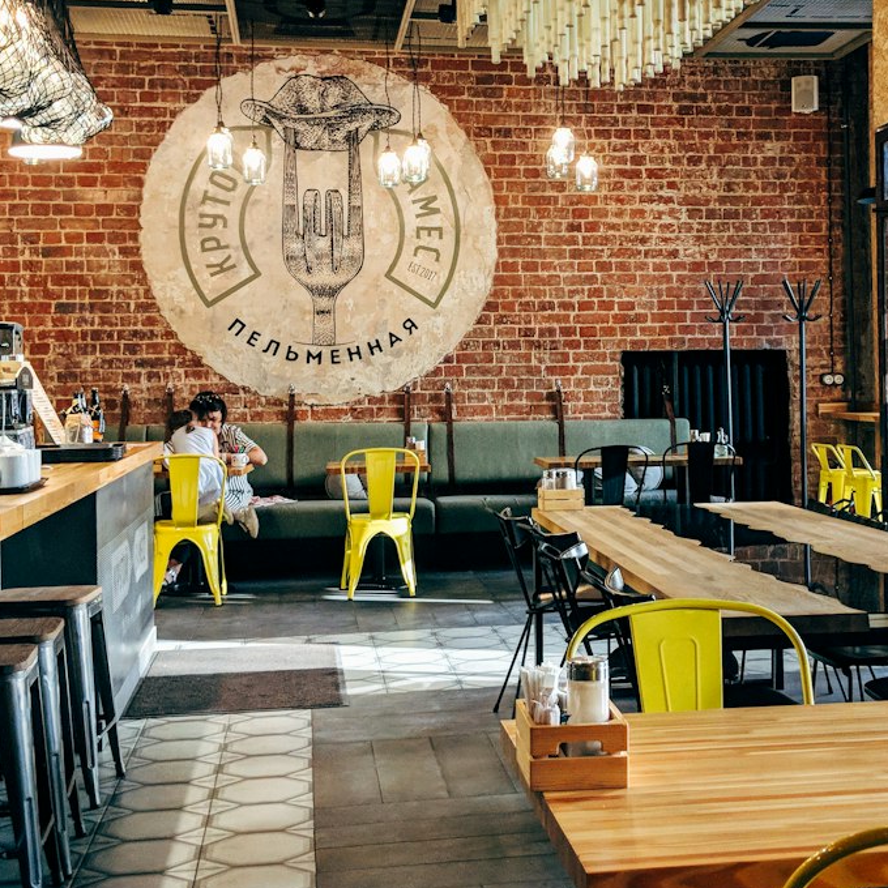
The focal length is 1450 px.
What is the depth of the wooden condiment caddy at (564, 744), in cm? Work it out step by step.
Opposite edges: (501, 725), (627, 725)
True size ≈ 20.4 cm
Size in pixels = 627 - 501 = 126 px
Depth = focal length × true size / size in pixels = 1450 × 20.4 / 126 = 234.8 cm
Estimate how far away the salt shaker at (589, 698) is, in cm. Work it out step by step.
Opposite edges: (587, 654), (587, 755)
True size ≈ 16.8 cm
Size in pixels = 755 - 654 = 101 px
Depth = focal length × true size / size in pixels = 1450 × 16.8 / 101 = 241.2 cm
